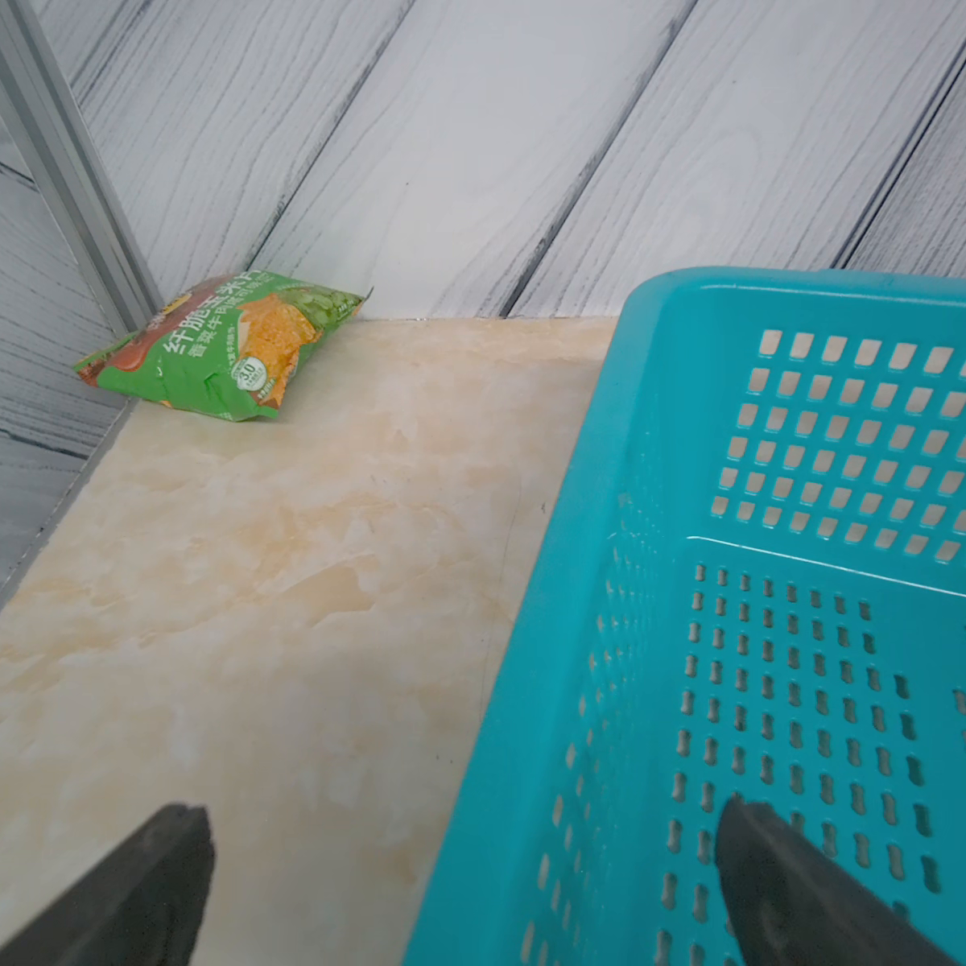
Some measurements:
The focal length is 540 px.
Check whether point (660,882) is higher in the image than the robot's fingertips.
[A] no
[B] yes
A
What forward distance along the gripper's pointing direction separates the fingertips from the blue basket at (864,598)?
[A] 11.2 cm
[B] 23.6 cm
A
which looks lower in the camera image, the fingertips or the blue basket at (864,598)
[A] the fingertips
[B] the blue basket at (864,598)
A
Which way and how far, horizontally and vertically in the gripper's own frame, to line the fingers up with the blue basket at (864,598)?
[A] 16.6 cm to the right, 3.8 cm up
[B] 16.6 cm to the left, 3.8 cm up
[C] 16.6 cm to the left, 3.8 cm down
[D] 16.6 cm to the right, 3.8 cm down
D
